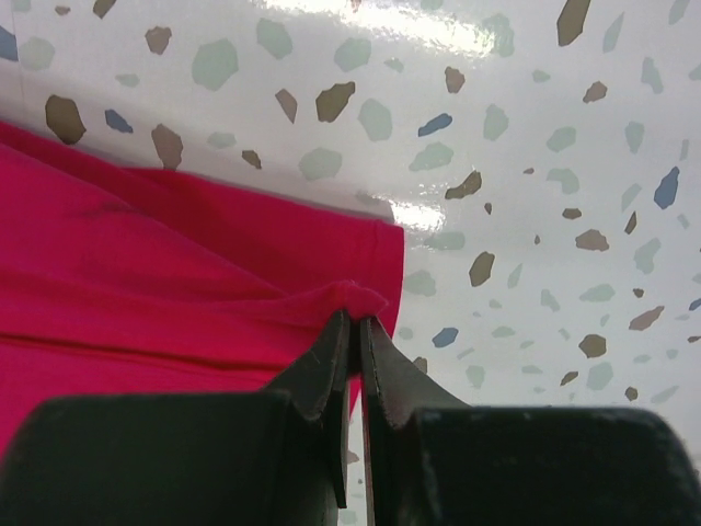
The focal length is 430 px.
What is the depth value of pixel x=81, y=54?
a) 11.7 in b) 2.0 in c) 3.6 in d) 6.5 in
d
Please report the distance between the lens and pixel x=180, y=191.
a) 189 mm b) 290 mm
a
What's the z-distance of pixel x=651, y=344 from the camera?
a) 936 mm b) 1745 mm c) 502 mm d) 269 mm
d
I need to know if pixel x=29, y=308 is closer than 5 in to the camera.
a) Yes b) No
b
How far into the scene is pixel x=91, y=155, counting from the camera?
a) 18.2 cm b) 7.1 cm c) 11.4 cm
a
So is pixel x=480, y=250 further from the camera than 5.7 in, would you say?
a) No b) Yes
b
